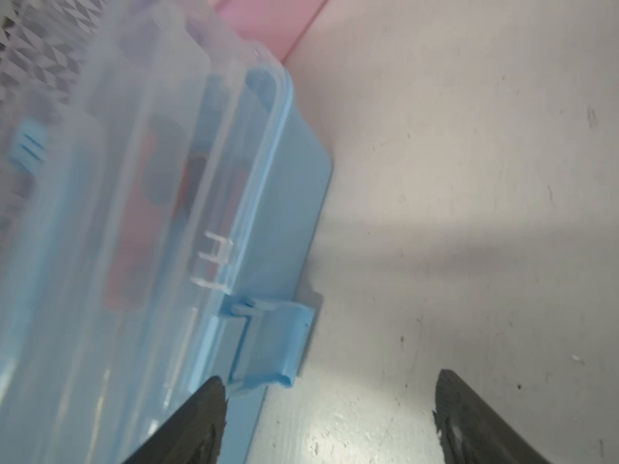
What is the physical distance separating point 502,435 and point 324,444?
0.114 meters

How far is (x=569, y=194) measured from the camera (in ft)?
0.436

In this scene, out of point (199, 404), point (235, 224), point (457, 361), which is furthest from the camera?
point (457, 361)

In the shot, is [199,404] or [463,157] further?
[463,157]

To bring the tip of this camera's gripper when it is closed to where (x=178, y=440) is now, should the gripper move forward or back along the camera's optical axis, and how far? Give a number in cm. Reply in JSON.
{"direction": "back", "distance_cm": 3.1}

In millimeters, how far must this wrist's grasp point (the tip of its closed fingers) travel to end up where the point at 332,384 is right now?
69

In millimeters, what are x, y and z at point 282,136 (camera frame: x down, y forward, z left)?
(-40, 118, 12)

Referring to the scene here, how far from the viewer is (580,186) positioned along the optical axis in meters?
0.132

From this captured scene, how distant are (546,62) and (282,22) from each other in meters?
0.182

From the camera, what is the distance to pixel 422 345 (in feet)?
0.462

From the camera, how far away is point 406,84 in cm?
18.5

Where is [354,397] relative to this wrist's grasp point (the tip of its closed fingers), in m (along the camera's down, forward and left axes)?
(0.035, 0.054, -0.023)

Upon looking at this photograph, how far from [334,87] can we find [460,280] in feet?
0.524

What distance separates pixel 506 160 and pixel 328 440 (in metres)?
0.177

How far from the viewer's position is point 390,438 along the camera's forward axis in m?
0.136

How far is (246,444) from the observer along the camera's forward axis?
161mm

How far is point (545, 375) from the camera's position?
11.9cm

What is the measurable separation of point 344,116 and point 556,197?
0.439ft

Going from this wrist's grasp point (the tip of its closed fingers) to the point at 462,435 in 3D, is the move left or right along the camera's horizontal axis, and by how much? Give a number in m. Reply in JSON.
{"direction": "right", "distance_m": 0.041}

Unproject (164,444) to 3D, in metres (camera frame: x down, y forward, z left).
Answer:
(0.048, 0.060, 0.035)

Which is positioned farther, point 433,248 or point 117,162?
point 433,248

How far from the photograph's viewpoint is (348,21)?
0.724 feet

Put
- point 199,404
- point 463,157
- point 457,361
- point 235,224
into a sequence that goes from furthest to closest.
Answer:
1. point 463,157
2. point 457,361
3. point 235,224
4. point 199,404

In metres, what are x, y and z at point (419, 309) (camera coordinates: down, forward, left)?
(0.040, 0.146, -0.061)

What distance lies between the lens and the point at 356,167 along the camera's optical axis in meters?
0.184

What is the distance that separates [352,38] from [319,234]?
154 millimetres

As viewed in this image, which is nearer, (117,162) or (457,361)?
(117,162)
